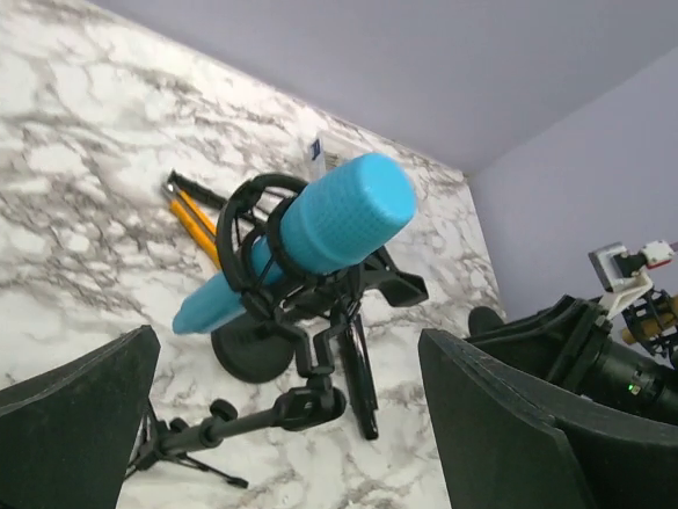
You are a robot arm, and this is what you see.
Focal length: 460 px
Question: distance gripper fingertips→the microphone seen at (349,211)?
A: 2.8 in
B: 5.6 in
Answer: A

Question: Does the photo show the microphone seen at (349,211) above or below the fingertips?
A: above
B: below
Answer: A

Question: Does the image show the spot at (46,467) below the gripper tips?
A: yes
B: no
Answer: A

